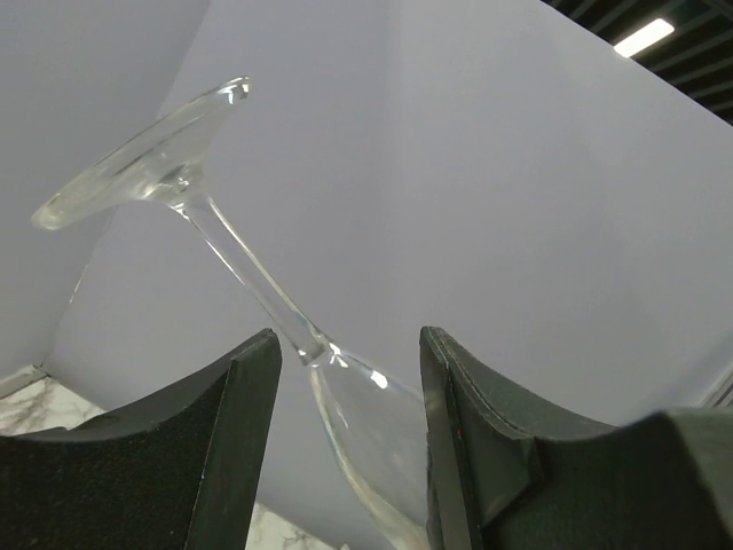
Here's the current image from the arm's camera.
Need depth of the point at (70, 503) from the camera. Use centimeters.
4.9 centimeters
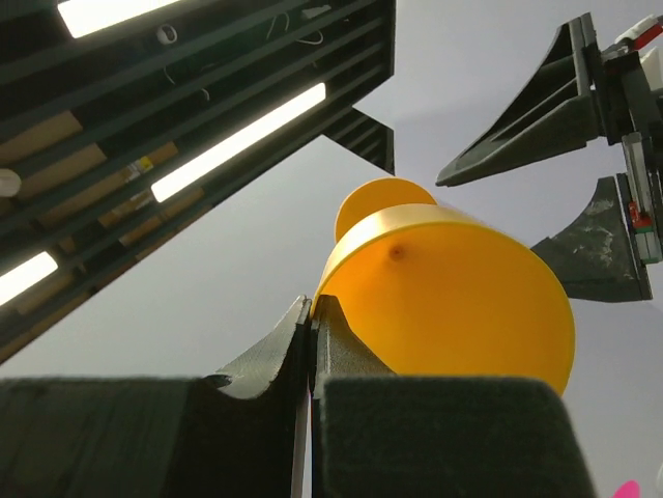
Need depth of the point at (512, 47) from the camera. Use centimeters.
68.7 centimeters
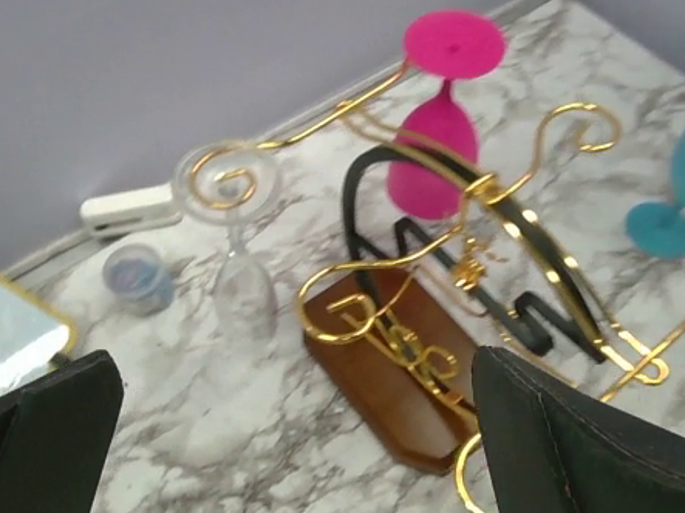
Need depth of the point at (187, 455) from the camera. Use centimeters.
55.1 centimeters
